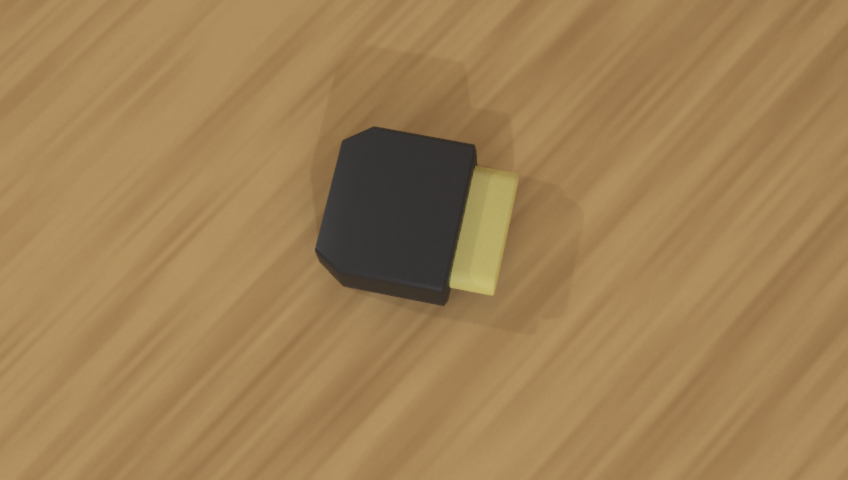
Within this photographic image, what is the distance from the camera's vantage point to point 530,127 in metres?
0.324

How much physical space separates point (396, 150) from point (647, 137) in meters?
0.056

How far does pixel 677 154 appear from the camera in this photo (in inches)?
12.59

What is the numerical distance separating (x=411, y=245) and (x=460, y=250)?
1.0 cm

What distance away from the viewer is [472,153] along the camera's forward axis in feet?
1.015

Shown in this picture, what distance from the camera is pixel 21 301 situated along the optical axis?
31.7 centimetres

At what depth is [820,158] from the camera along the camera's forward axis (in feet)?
1.043

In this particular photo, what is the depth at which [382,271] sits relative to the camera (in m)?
0.302

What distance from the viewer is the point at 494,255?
0.305 metres

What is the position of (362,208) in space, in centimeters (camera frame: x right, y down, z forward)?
(-1.3, -0.7, 30.7)

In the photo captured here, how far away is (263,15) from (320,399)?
9.0 centimetres

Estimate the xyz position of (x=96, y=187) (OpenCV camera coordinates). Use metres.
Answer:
(-0.072, -0.012, 0.325)

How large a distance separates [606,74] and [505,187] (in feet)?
0.126

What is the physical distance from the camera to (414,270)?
0.302m

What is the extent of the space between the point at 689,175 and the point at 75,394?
0.138m

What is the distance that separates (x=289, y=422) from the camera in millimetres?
306

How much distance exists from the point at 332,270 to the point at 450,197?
2.9 centimetres

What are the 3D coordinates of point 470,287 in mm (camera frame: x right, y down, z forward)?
(10, 10, 305)
